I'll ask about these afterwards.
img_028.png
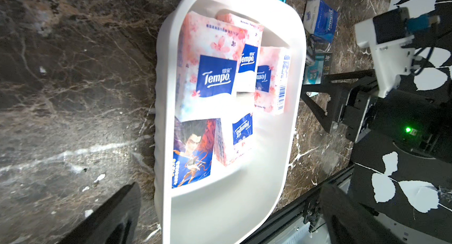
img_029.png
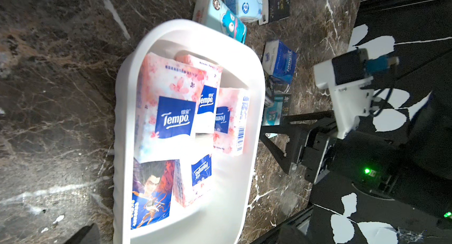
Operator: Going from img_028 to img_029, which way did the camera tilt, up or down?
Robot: Up.
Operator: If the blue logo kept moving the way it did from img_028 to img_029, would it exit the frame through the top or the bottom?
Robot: The bottom.
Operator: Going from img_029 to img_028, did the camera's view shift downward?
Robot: Yes.
